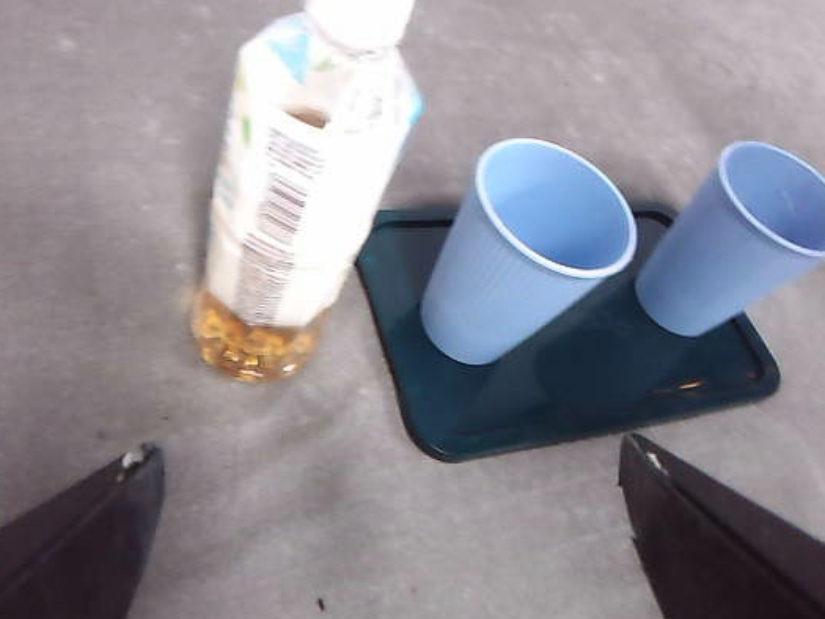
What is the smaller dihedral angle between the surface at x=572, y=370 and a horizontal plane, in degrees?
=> 1 deg.
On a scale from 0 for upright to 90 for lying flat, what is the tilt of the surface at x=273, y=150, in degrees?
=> 4 deg.
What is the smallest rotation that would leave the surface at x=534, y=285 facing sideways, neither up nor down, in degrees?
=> 5 deg.
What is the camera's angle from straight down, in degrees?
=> 38 deg.
